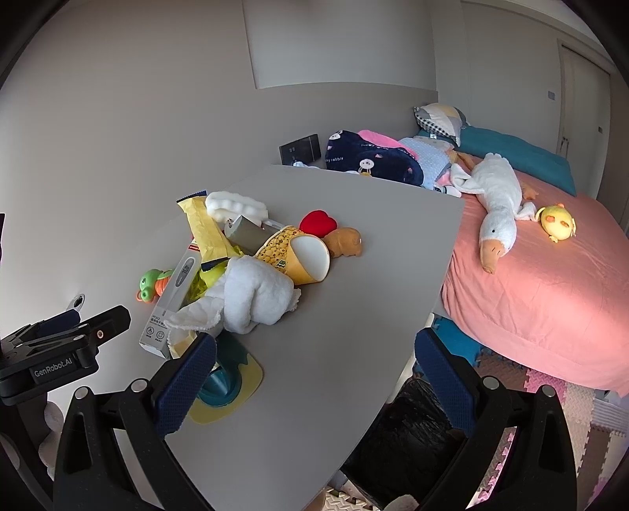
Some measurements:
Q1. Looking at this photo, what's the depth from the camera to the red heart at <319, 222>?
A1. 31.3 centimeters

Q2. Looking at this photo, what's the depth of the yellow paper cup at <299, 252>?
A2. 24.9 centimeters

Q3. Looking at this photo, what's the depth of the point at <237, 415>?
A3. 15.8 centimeters

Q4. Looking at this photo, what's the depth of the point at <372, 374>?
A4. 17.6 centimeters

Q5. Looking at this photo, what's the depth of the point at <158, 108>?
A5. 32.0 centimeters

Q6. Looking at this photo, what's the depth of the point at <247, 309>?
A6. 19.1 centimeters

